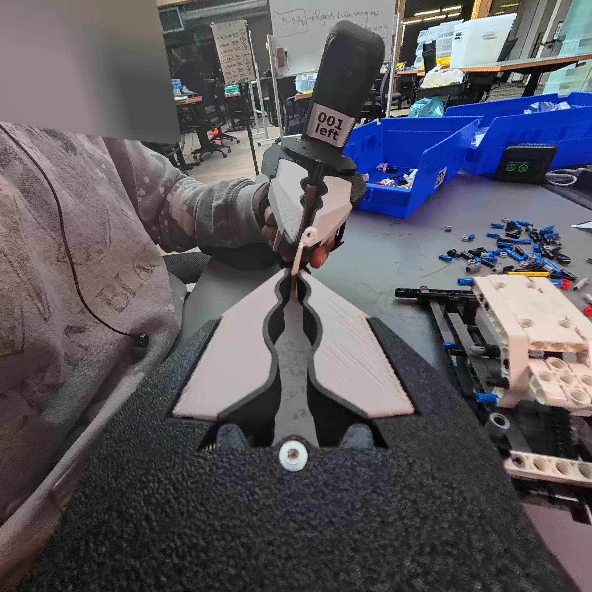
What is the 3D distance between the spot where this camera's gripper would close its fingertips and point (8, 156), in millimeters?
220

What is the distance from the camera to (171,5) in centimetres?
440.4

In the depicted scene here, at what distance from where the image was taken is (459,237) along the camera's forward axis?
0.357 m

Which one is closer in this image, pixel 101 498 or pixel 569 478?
pixel 101 498

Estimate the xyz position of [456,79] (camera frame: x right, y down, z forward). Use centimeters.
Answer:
(145.8, -197.4, 226.0)

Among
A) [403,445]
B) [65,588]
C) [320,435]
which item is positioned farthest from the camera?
[320,435]

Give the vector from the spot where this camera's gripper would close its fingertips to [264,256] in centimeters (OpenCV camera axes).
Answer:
(-4.5, -4.2, 20.0)

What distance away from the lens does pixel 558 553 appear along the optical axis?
12.6 centimetres

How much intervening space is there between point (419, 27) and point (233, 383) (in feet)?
24.097

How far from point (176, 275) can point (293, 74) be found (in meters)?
2.267

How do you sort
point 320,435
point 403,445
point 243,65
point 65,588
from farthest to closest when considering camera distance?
point 243,65 → point 320,435 → point 403,445 → point 65,588

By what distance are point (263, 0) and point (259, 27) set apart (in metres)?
0.426

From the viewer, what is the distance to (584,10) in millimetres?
3562

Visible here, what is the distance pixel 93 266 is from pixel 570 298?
1.487ft

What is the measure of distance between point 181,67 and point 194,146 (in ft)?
3.590

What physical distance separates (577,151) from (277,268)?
2.101 feet

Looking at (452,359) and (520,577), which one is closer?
(520,577)

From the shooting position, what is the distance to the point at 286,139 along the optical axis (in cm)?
22.9

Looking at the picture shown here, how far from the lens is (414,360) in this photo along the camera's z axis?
0.079 meters

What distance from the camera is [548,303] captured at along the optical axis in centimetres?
13.7

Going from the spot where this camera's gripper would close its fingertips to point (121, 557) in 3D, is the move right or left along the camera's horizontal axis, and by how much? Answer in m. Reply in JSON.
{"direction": "left", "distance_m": 0.028}

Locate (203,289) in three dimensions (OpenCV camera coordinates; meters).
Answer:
(-0.123, -0.008, 0.331)

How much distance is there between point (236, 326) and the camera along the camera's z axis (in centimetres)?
9.2

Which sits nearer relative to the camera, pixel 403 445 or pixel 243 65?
pixel 403 445

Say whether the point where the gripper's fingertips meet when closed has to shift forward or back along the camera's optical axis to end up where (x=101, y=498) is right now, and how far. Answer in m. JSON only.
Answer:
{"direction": "back", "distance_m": 0.104}

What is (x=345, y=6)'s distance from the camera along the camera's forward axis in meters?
1.722

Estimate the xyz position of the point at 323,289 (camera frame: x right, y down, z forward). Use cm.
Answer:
(1.3, -0.3, 11.5)
